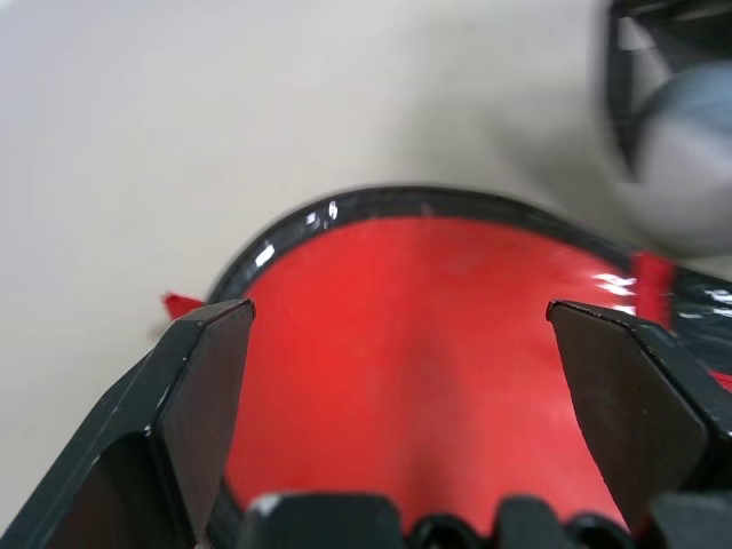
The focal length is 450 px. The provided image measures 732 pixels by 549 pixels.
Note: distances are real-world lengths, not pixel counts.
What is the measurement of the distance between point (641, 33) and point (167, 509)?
22.6cm

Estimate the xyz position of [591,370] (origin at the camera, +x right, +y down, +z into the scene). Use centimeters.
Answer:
(4.2, 1.8, 8.6)

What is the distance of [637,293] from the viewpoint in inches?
7.50

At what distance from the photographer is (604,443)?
0.080 meters

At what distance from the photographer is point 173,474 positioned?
0.201 feet

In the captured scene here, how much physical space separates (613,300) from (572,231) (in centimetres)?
3.8

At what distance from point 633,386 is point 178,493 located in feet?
0.231

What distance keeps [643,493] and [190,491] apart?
68 millimetres

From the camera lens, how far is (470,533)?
5.7 cm

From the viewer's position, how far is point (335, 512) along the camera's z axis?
54mm

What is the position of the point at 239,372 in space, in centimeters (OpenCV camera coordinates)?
(-2.6, 2.1, 9.4)

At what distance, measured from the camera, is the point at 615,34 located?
0.623 ft

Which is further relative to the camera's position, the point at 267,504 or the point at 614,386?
the point at 614,386

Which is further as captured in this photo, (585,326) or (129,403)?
(585,326)

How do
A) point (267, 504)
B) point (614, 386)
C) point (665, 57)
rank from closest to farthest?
point (267, 504) → point (614, 386) → point (665, 57)

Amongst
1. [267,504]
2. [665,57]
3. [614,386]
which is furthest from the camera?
[665,57]

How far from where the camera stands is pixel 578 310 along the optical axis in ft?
0.309

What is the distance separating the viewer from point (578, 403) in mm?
90

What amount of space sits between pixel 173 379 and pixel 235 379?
0.084ft

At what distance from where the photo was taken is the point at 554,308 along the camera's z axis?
10.6 cm

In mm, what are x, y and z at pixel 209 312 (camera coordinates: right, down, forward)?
(-30, 8, 87)
